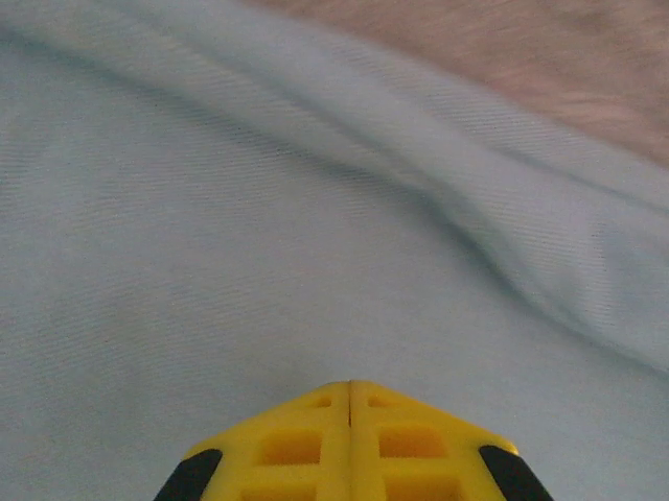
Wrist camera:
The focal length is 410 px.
how far is it the spot at pixel column 424, row 60 to the spot at pixel column 335, row 103
Measure in millimeters. Answer in a sentence.

The straight-line distance between the spot at pixel column 424, row 60 and the spot at pixel column 335, row 103 is 37 millimetres.

Between the spot at pixel column 26, row 463 and the spot at pixel column 10, row 392, what's the distance, in millimeters? Answer in a sentence.

Going straight from the spot at pixel column 26, row 463 to the spot at pixel column 10, row 392 covers 20 millimetres.

Tell me which of the spot at pixel column 26, row 463 and the spot at pixel column 424, row 60 sits nearer to the lens. Answer in a sentence.

Between the spot at pixel column 26, row 463 and the spot at pixel column 424, row 60, the one that comes first in depth is the spot at pixel column 26, row 463.

Could you check which is nearer to the camera, the spot at pixel column 10, row 392 or the spot at pixel column 545, row 261? Answer in a sentence.

Depth-wise, of the spot at pixel column 10, row 392 and the spot at pixel column 545, row 261, the nearer is the spot at pixel column 10, row 392.

What's the distance to the spot at pixel column 117, row 259 from the camera position, in millimeters? Answer in a sentence.

The spot at pixel column 117, row 259 lies at roughly 117 millimetres from the camera.

From where this photo was taken, how far away is the spot at pixel column 261, row 233, in millimeters? Answer in a sentence.

The camera is separated from the spot at pixel column 261, row 233 by 126 millimetres.

I want to know how far the spot at pixel column 335, row 103 is from the camera. Measure in millimeters. Answer in a sentence.

The camera is separated from the spot at pixel column 335, row 103 by 134 millimetres.

